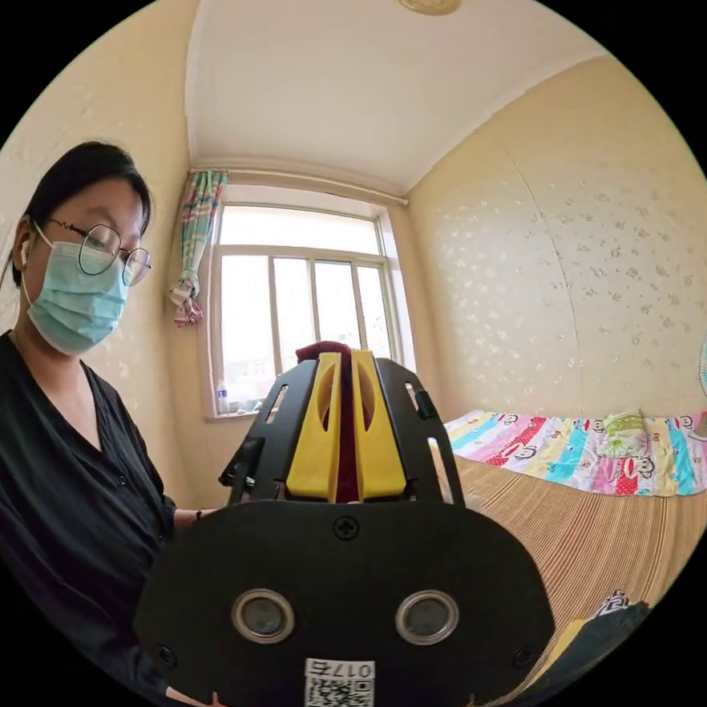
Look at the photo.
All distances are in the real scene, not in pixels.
the spot at column 194, row 216 to the spot at column 435, row 254 dist:
2.7 m.
the spot at column 163, row 451 to the spot at column 446, row 230 dist:
3.6 m.
the spot at column 373, row 156 to the spot at column 161, row 357 dist:
3.2 m.
depth gap the spot at column 373, row 156 vs the spot at column 163, row 451:
0.9 m.
the spot at column 435, row 254 distance from viewpoint:
2.6 m.
nearest to cam (the spot at column 487, row 181|the spot at column 446, row 230):
The spot at column 487, row 181.
